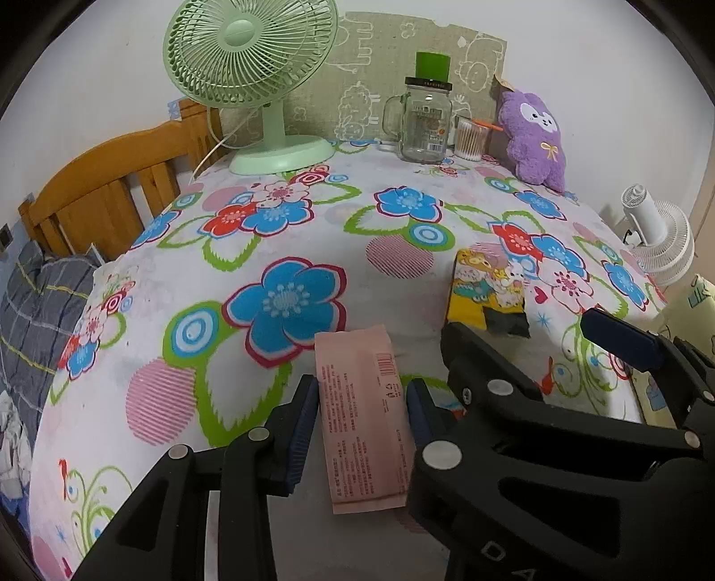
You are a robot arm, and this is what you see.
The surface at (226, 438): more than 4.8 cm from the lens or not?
yes
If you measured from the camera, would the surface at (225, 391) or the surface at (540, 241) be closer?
the surface at (225, 391)
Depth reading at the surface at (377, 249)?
21.6 cm
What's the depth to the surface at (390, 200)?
27.8 cm
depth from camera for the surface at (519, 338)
13.4 cm
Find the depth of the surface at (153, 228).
25.2 cm
